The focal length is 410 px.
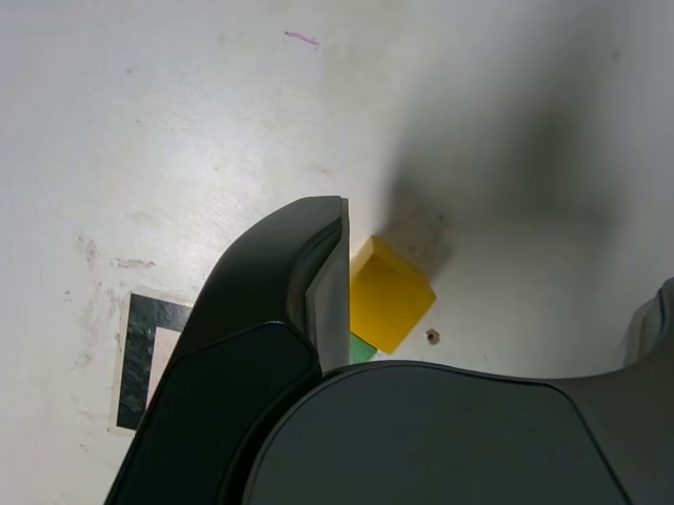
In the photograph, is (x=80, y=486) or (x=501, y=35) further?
(x=80, y=486)

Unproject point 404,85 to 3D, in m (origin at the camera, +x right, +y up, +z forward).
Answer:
(0.037, 0.088, 0.216)

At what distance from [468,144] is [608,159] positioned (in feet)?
0.25

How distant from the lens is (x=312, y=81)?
218 millimetres

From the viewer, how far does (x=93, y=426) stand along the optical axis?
27.8cm

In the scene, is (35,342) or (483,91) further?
(35,342)

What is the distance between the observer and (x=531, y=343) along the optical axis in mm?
247

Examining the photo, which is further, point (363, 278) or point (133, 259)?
point (133, 259)

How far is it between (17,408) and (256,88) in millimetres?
268

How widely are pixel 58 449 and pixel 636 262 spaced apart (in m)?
0.39

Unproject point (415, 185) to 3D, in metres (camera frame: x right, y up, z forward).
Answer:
(0.045, 0.037, 0.228)

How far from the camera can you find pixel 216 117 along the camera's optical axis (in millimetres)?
225

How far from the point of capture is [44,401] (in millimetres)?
275

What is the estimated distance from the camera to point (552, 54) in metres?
0.21

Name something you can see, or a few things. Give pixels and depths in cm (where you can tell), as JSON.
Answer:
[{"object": "yellow cube", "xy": [389, 293], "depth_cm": 20.5}, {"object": "green cube", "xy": [360, 348]}]

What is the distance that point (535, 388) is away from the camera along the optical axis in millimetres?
60

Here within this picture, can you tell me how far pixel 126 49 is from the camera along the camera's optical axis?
0.717 ft

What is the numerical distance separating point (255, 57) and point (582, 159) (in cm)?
18.4
